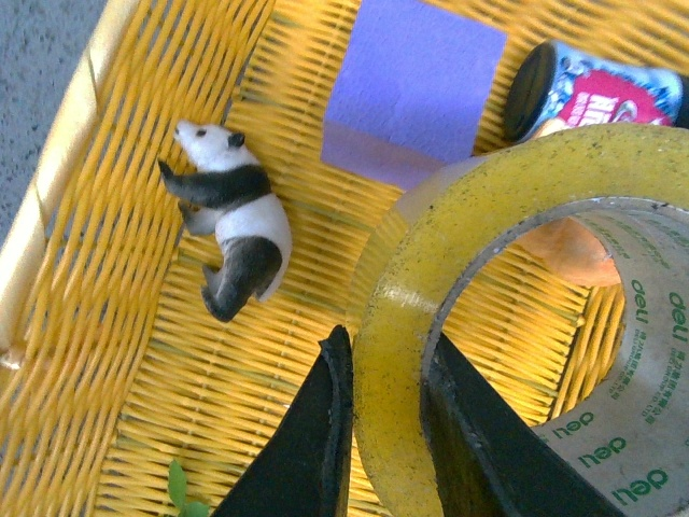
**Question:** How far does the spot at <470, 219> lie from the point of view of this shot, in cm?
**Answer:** 8.3 cm

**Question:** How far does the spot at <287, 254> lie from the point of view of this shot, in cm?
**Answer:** 18.8 cm

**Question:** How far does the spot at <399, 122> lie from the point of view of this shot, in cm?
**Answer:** 15.9 cm

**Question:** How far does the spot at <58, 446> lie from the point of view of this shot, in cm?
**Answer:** 17.0 cm

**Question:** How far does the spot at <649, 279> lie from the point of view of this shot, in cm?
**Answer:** 12.3 cm

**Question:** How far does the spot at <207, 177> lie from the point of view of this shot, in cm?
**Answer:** 17.7 cm

